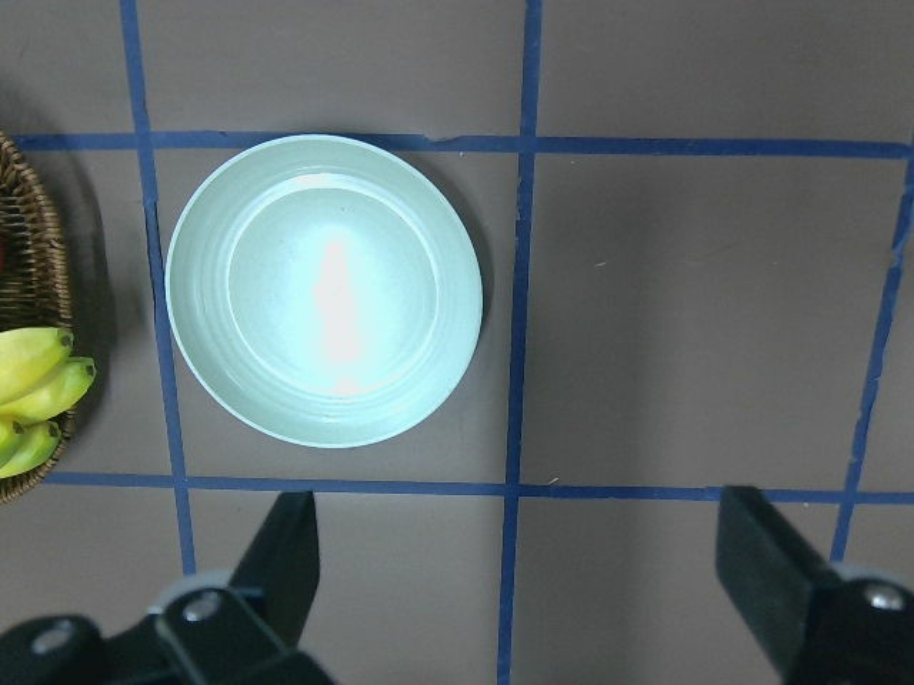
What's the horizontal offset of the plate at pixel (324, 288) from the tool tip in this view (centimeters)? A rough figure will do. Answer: Probably 11 centimeters left.
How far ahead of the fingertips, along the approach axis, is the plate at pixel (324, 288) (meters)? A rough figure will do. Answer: 0.28 meters ahead.
